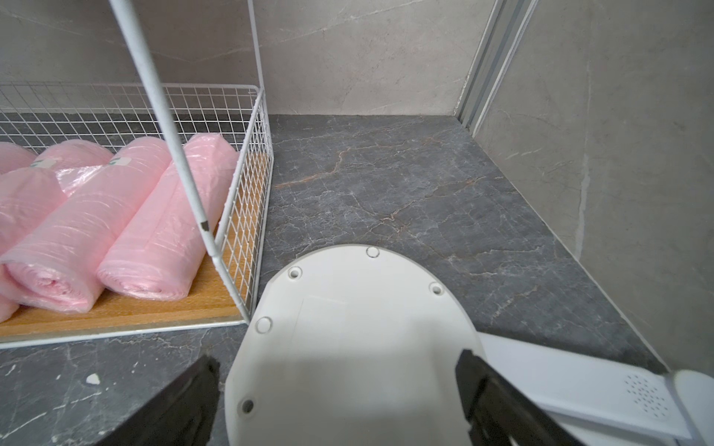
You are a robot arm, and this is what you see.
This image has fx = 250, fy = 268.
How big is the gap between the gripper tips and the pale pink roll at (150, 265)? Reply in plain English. 135 mm.
